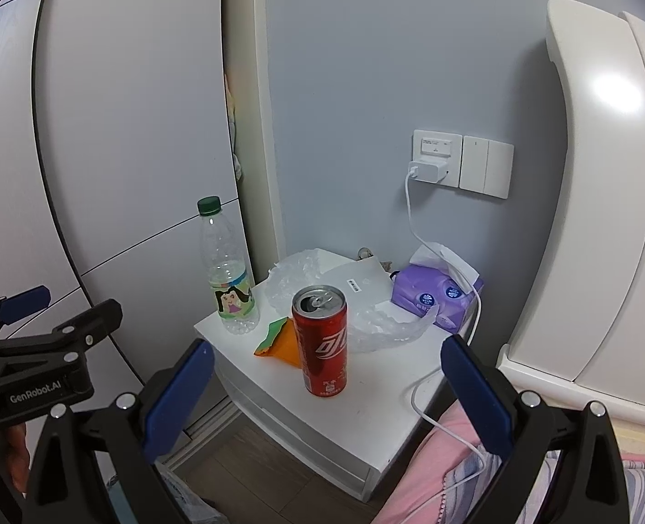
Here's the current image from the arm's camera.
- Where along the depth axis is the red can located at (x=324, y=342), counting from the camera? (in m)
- The red can located at (x=324, y=342) appears at a camera distance of 0.271 m.
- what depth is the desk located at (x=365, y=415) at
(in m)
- The picture puts the desk located at (x=365, y=415) at a depth of 0.301 m.
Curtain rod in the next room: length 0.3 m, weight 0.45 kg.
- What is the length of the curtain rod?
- 0.3 m
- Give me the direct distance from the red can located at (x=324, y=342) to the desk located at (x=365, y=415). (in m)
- Measured point to point, the red can located at (x=324, y=342) and the desk located at (x=365, y=415) are 0.121 m apart.
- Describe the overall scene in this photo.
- A small white table stands in the corner of a room between a pale cabinet and a bed, with several everyday items on top, including a drink can, a plastic bottle and a pack of tissues. A white cable runs from a charger in the wall socket down past the table to the bed. Black gripper arms with blue pads reach in from the bottom of the view.
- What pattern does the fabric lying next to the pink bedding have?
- It has stripes.
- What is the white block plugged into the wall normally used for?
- It is used to charge electronic devices through a cable.
